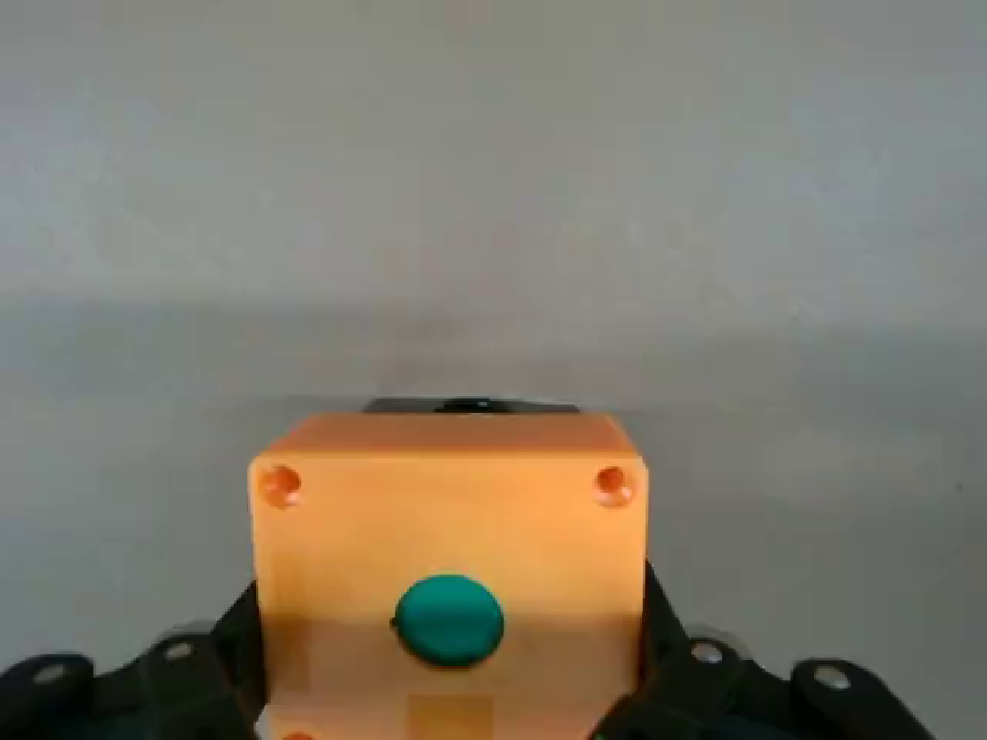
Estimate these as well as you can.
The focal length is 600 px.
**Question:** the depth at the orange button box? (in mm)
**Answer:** 116 mm

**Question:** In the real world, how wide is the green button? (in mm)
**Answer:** 22 mm

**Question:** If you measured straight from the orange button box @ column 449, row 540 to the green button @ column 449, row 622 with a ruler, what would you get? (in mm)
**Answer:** 17 mm

